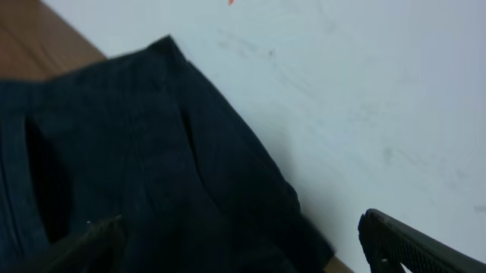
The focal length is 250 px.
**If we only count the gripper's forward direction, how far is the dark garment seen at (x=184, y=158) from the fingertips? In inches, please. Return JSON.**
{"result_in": 4.5}

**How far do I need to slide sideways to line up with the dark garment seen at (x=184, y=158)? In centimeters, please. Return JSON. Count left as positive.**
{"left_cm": 5.2}

